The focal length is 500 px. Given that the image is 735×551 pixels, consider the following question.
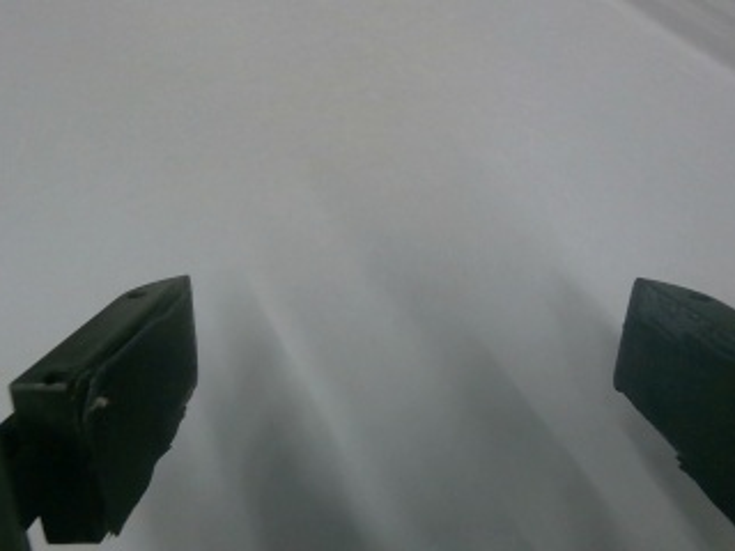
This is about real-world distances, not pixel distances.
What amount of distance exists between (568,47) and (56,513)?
20.7cm

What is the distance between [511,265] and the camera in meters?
0.14

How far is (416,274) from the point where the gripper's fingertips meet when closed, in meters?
0.03

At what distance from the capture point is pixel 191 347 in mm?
88

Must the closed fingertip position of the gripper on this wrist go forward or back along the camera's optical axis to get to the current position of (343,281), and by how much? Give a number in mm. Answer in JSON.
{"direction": "forward", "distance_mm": 25}

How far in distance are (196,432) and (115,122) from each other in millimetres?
113

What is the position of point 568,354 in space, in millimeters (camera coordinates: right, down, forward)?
(51, 20, 127)

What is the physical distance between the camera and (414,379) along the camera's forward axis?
12.3 cm

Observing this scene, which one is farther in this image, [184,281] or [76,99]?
[76,99]

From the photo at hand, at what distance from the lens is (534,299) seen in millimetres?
135

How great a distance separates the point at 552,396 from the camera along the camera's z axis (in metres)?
0.12

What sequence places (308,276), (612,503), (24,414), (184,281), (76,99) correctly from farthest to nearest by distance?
1. (76,99)
2. (308,276)
3. (612,503)
4. (184,281)
5. (24,414)

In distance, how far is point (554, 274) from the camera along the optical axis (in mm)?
139

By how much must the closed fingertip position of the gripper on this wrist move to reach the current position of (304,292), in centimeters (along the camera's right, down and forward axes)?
(-2.3, -0.2, 2.3)

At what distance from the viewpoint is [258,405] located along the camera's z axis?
0.12 m

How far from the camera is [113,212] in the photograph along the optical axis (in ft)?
0.49

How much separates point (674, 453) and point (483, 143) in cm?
10.2

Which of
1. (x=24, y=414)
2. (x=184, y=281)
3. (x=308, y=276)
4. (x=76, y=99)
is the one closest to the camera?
(x=24, y=414)

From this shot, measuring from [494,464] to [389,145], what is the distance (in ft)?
0.33

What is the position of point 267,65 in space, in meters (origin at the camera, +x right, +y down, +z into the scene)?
(-0.037, -0.078, 0.183)

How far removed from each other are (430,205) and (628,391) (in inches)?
3.07

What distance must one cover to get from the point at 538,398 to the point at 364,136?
3.82 inches

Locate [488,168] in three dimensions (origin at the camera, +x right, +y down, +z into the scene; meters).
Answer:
(0.038, -0.034, 0.158)

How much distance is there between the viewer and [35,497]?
61 mm

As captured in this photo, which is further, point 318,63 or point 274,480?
point 318,63

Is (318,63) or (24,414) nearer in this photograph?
(24,414)

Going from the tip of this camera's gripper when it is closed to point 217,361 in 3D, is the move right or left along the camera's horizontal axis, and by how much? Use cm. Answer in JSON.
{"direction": "left", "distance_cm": 4.4}
